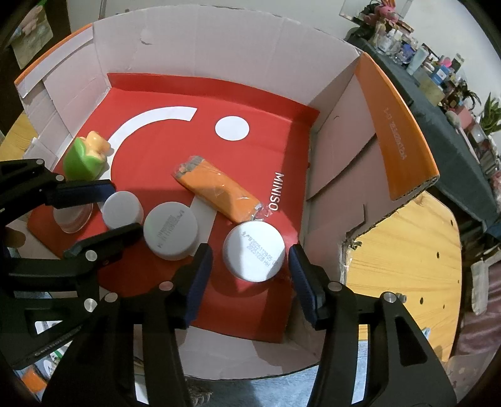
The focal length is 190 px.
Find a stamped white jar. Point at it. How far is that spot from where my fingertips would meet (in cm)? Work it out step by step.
Where the fingertips would meet: at (250, 252), depth ≈ 12.9 cm
Stamped white jar: at (254, 250), depth ≈ 11.1 cm
Ahead = object depth − fingertip depth = 11.1 − 12.9 = -1.8 cm
Right of the fingertips ≈ 0.2 cm
Down from the fingertips ≈ -0.6 cm
Straight-line distance = √(ahead² + right² + down²) = √((-1.8)² + 0.2² + (-0.6)²) = 1.9 cm
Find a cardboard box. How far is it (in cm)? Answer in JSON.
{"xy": [219, 47], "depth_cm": 13.1}
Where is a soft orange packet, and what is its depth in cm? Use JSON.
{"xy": [219, 191], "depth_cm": 13.5}
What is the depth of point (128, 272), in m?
0.107
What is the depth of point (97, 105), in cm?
16.4
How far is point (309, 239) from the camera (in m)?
0.138
